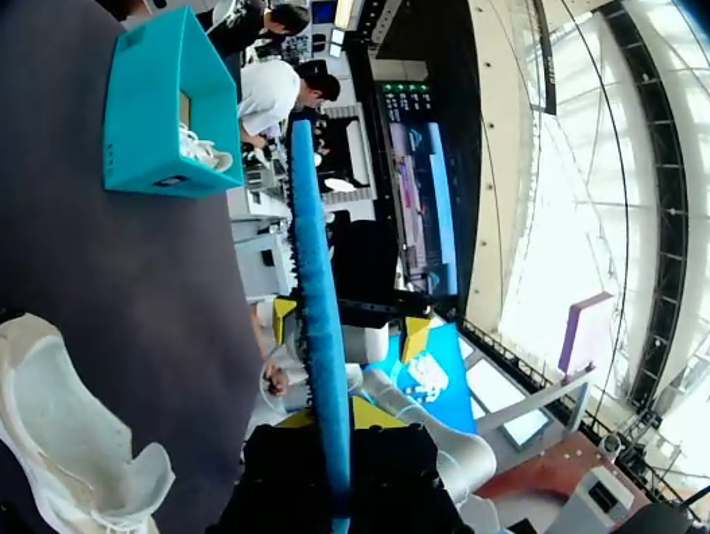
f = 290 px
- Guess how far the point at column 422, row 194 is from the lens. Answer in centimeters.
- 674 cm
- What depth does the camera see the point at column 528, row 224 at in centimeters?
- 473 cm
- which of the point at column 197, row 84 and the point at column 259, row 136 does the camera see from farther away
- the point at column 259, row 136
